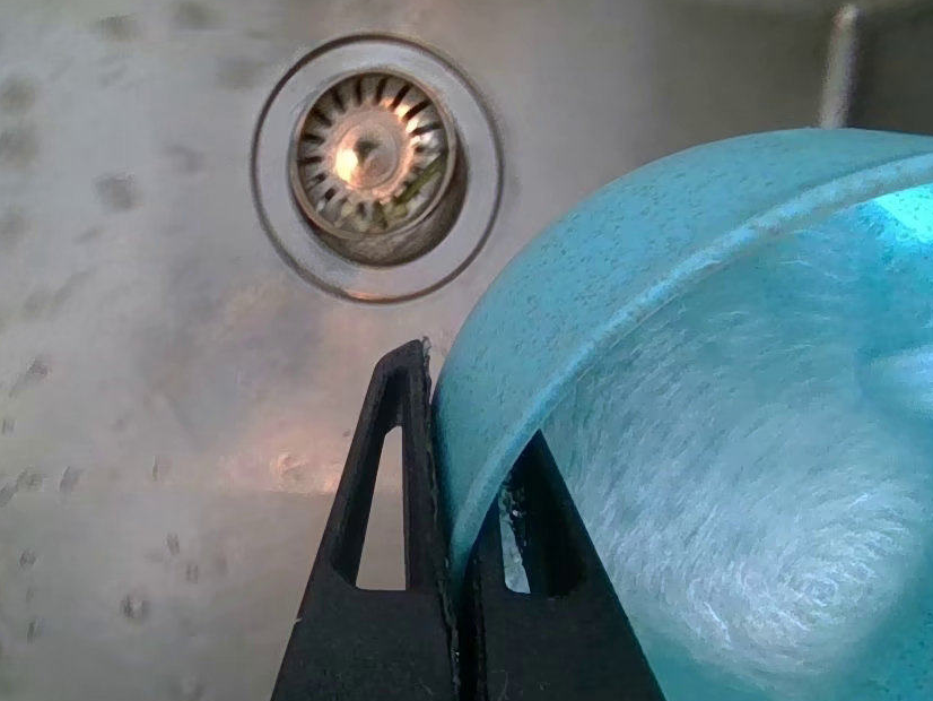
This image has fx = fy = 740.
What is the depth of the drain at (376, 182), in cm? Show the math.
Physical size ≈ 11.3 cm
Edges: (376, 39), (376, 300)
Size in the image = 300 - 39 = 261 px
Depth = focal length * physical size / size in the image = 740 * 11.3 / 261 = 32.0 cm
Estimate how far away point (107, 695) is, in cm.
32.9
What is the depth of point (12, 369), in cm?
30.4
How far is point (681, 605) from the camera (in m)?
0.176
